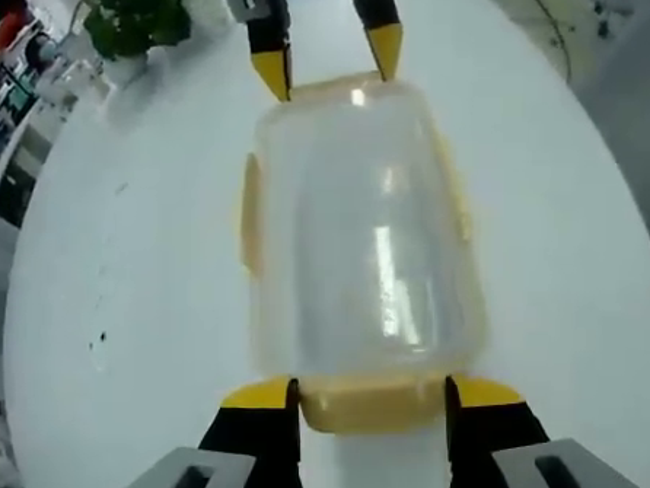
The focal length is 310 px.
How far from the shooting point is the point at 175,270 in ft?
0.946

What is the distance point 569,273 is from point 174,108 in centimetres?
54.3

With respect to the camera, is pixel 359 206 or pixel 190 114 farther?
pixel 190 114

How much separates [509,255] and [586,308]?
0.079 m

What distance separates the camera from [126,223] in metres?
0.344

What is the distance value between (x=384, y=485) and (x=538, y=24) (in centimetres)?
235.3

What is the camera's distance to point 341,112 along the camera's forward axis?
0.232m

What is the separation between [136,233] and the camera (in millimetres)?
330

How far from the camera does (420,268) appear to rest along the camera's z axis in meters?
0.187

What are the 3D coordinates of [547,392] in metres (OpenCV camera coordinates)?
(0.152, 0.109, 0.159)

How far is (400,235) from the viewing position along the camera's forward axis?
198mm

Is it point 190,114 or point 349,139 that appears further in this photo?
point 190,114

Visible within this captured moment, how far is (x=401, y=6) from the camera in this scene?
1.224 feet

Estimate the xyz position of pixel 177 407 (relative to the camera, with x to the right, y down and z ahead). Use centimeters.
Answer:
(-14.2, 14.9, 23.4)

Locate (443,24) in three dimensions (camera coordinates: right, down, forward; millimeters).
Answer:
(155, -310, 330)

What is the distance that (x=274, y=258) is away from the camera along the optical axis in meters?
0.216

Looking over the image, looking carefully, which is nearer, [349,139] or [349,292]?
[349,292]

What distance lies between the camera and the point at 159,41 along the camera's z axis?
17.15 inches

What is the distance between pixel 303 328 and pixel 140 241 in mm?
250

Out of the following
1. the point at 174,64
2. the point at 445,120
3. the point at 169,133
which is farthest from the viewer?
the point at 174,64

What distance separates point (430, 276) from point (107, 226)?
41.8 centimetres

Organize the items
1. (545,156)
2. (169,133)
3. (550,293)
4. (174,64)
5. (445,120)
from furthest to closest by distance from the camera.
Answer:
(174,64)
(169,133)
(445,120)
(545,156)
(550,293)

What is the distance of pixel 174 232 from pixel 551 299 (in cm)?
35.8
